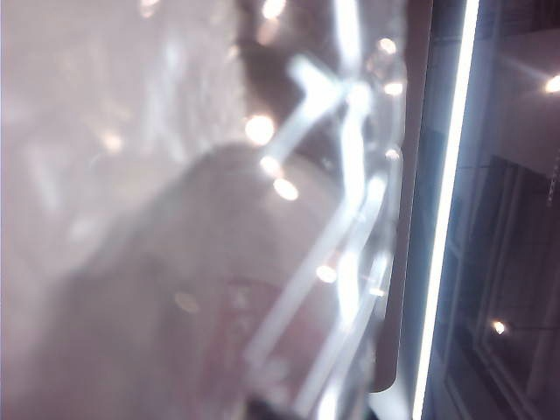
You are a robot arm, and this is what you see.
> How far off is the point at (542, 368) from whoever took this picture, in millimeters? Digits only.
2702
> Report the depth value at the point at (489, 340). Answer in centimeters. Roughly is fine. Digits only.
326
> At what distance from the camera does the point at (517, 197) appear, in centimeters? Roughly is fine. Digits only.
299
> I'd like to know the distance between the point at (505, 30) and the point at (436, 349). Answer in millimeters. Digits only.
2686
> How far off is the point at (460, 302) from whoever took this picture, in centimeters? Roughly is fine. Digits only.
347
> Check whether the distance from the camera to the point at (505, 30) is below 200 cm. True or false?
False
